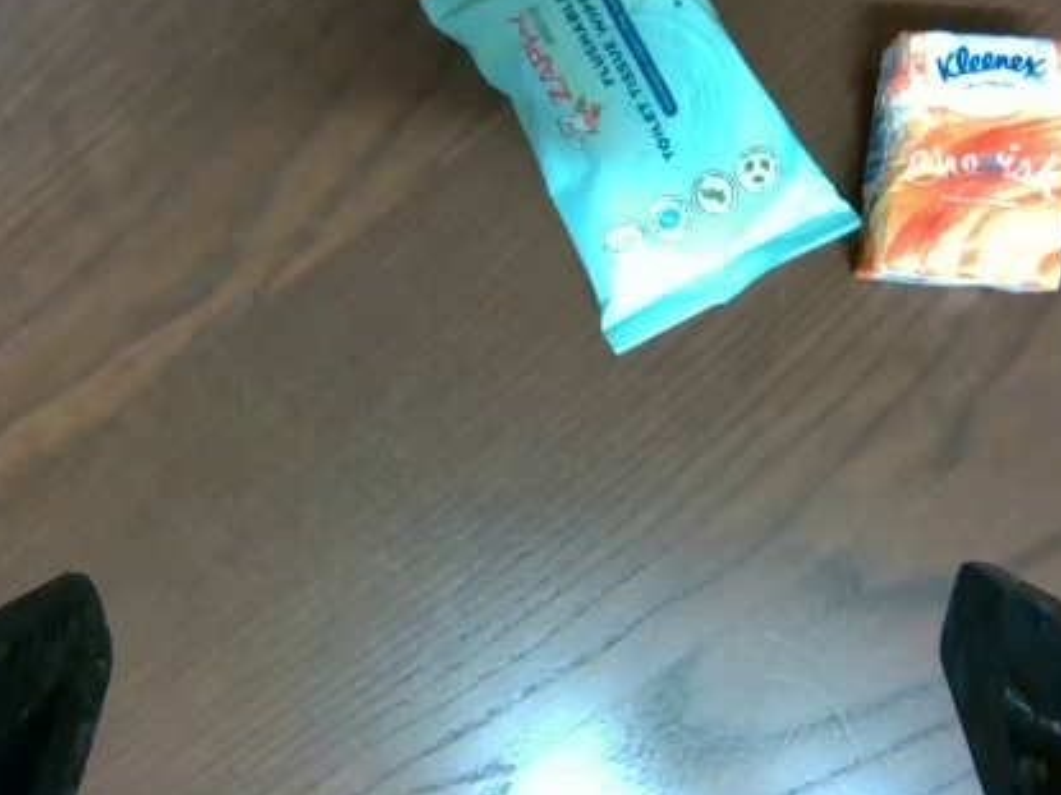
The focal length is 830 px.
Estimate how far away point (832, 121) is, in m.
0.272
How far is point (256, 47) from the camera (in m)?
0.292
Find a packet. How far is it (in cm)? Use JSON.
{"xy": [983, 93], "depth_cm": 23.9}
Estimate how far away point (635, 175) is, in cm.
25.1
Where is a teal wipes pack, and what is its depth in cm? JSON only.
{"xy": [691, 192], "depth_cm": 25.1}
